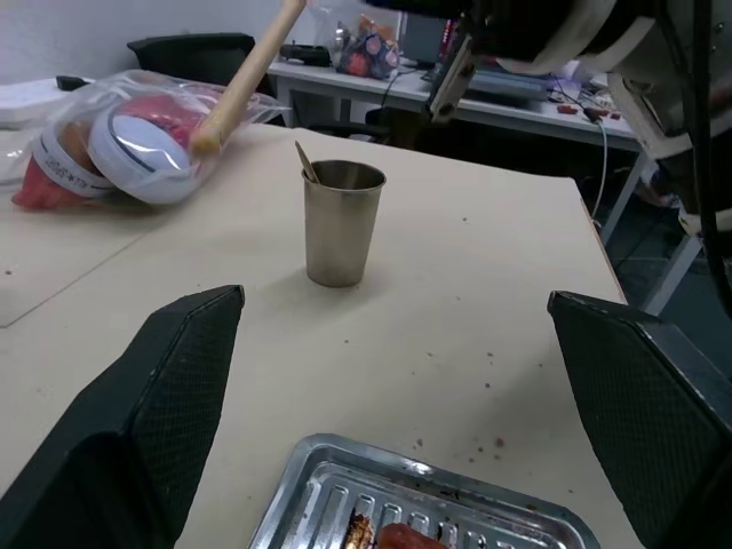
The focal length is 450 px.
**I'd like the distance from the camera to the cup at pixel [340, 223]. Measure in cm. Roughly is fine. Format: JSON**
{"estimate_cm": 33}

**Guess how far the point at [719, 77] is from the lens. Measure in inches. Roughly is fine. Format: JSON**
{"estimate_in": 8}

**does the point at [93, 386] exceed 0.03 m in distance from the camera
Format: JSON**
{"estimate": true}

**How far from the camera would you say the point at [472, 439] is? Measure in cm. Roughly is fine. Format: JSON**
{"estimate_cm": 24}

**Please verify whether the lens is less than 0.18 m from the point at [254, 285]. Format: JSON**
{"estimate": false}

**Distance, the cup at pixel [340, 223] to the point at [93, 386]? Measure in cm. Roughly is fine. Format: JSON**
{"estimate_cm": 27}

